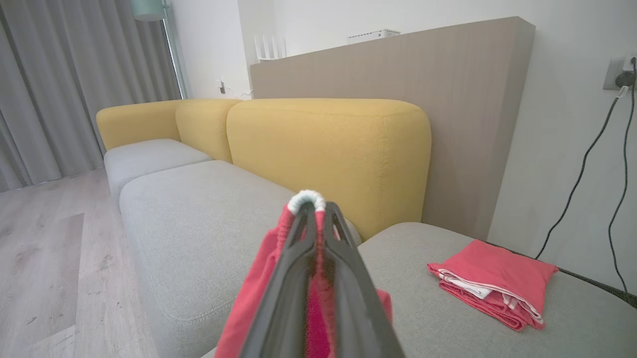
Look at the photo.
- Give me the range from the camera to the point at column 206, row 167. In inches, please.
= 50.1
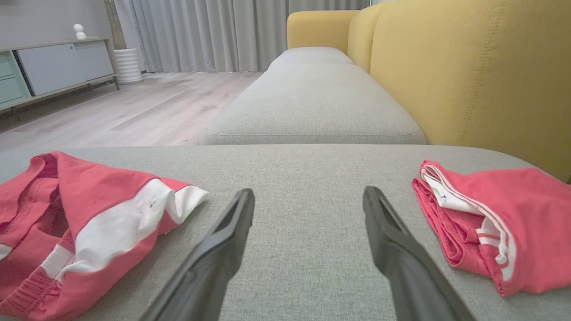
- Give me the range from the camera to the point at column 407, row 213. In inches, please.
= 10.5
